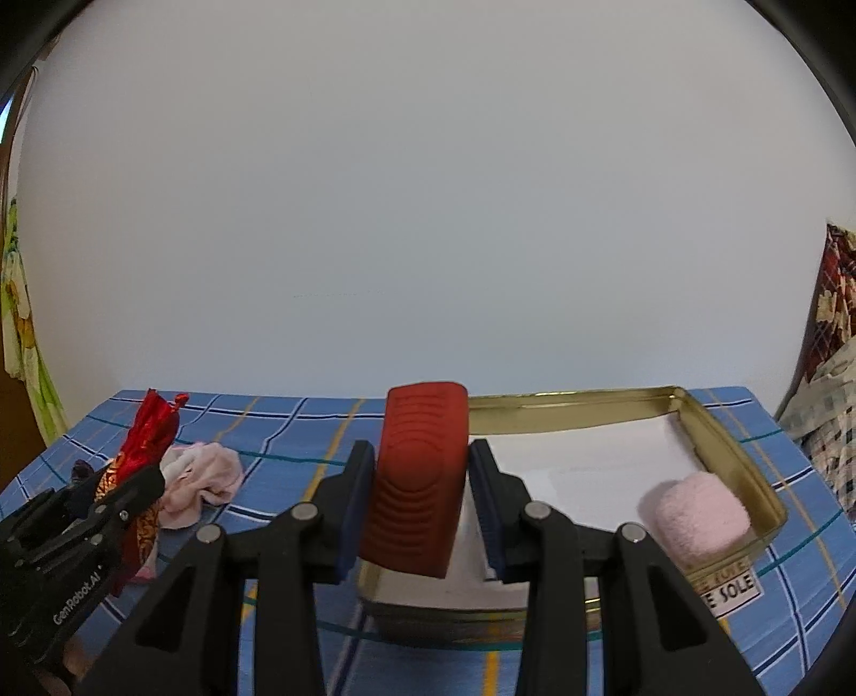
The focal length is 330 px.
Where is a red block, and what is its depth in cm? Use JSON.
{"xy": [417, 491], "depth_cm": 10.7}
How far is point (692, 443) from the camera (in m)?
0.236
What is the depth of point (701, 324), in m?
0.300
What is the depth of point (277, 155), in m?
0.284
